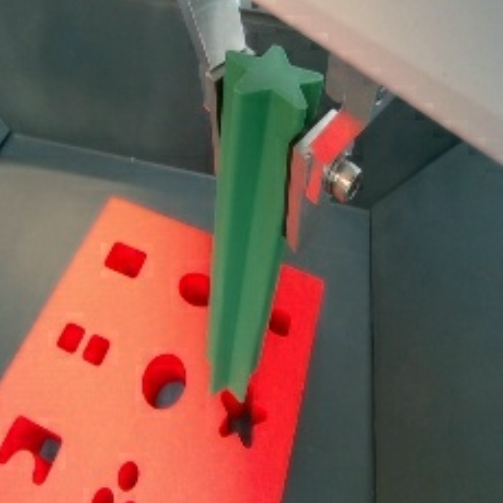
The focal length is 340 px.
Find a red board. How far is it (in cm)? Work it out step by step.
Pixel: (106, 423)
Opposite edges: (13, 361), (296, 418)
Apparent span = sqrt((296 - 13)**2 + (418 - 361)**2) = 289 px
Real span ~ 23.3 cm
Distance = focal length * real span / apparent span = 340 * 23.3 / 289 = 27.4 cm
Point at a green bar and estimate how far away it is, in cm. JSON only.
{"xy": [267, 101], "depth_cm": 12.0}
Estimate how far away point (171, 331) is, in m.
0.295
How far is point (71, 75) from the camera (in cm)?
41.2
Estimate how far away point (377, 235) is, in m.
0.404
